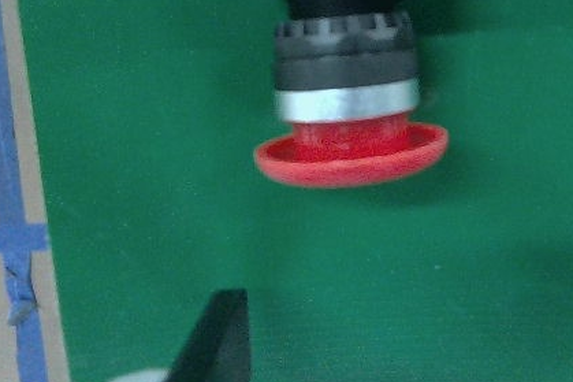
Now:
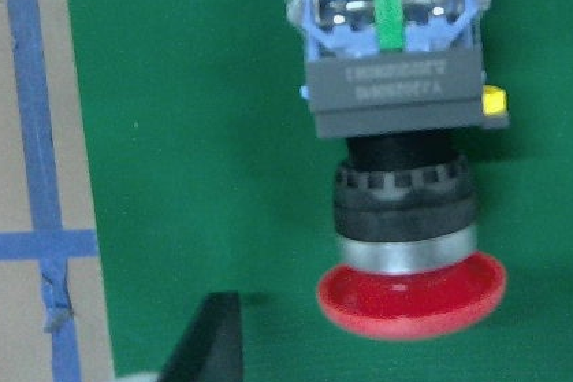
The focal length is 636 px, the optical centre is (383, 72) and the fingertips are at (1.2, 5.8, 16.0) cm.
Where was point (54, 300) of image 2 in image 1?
[18, 293]
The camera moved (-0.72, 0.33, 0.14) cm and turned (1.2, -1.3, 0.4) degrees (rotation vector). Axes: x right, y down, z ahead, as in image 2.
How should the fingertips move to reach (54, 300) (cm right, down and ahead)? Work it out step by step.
Same point in image 1: (18, 293)
Lens distortion: small
With the camera's turn undone = (18, 293) rotated by (-1.2, 1.3, -0.4) degrees = (36, 308)
Shift in x = 36 - 54 = -18 px
Pixels from centre = 36 - 383 = -347 px
Depth = (focal length * move right - pixels from centre * move ahead) / shift = (636 * (-0.72) - (-347) * 0.14) / (-18) = (-457.92 - (-48.58)) / (-18) = -409.34 / (-18) = 22.7 cm
Right of the camera = (x - centre x) * depth / focal length = (54 - 383) * 22.7 / 636 = -11.7 cm
Down from the camera = (y - centre y) * depth / focal length = (300 - 72) * 22.7 / 636 = 8.1 cm
Offset = (right, down, depth) - fingertips = (-11.7, 8.1, 22.7) - (1.2, 5.8, 16.0) = (-12.9, 2.3, 6.7) cm
Between the fingers? no
